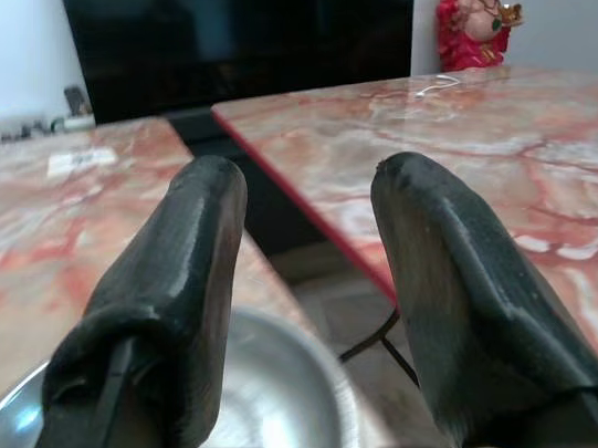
**Question:** Estimate the camera's range to point <388, 121>. (Unit: cm) Answer in a sentence.
**Answer:** In camera coordinates, point <388, 121> has a depth of 73.9 cm.

**Question:** Please compare point <387, 209> and point <7, 259> and say which is nearer to the camera. Answer in a sentence.
**Answer:** In the comparison between point <387, 209> and point <7, 259>, the closer to the camera is point <387, 209>.

**Question:** Depth-wise, point <328, 373> or point <87, 378>: which comes first? Answer in a sentence.
**Answer:** Of the two, point <328, 373> and point <87, 378>, the one nearest the camera is point <87, 378>.

**Question:** If you measured straight from point <328, 373> to point <7, 259> with a ruler, what would you get in cm? Answer in a sentence.
**Answer:** Point <7, 259> lies at a distance from point <328, 373> of about 35.3 cm.

